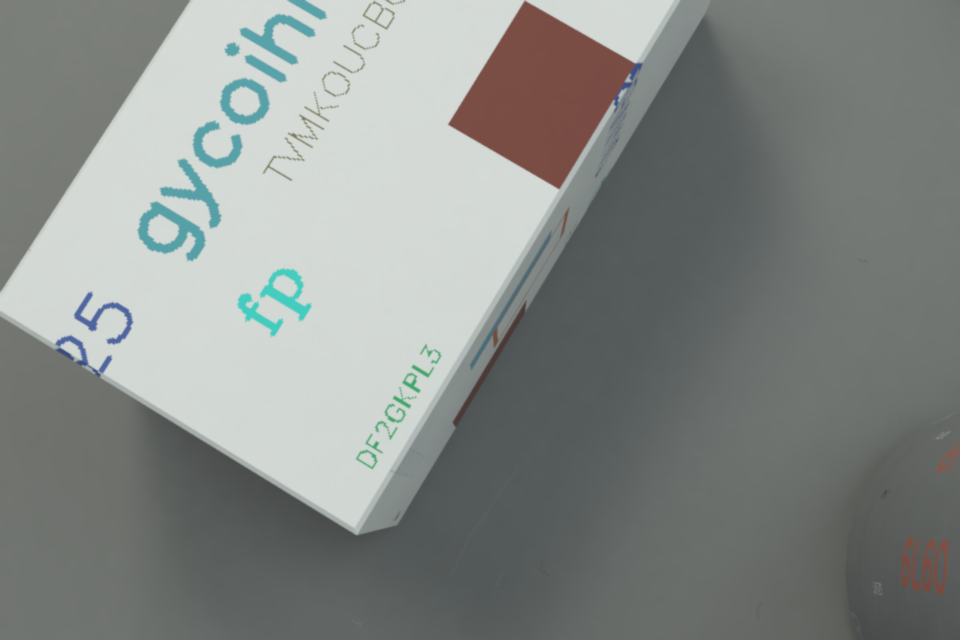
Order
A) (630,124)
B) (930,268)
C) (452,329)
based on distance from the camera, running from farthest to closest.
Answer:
1. (930,268)
2. (630,124)
3. (452,329)

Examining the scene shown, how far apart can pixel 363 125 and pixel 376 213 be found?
0.014 m

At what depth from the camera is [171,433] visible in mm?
291

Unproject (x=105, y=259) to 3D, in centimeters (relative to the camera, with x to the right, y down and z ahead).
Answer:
(-5.9, -1.0, 21.3)

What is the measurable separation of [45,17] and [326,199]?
126mm

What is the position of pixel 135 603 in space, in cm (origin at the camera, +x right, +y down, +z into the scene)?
(-7.3, 6.0, 28.7)

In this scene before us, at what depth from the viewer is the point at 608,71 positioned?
0.708ft

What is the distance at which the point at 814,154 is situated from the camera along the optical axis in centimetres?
29.7

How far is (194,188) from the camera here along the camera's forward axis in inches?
8.45

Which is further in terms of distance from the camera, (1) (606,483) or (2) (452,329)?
(1) (606,483)

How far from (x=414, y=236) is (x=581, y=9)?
0.046 metres

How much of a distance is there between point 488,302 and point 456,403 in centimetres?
4.4

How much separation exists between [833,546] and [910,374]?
40 mm

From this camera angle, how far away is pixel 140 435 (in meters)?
0.291

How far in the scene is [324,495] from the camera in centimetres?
20.8

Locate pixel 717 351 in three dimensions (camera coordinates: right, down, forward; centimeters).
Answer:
(5.1, 0.7, 29.2)

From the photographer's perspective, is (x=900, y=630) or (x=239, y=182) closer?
(x=239, y=182)

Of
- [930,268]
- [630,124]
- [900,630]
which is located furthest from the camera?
[930,268]

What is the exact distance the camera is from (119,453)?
0.955 ft

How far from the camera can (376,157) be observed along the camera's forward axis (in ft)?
0.704

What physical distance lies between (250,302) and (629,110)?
0.267 ft

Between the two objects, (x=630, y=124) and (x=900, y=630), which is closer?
(x=900, y=630)

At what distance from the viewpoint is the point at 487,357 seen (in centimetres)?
26.0
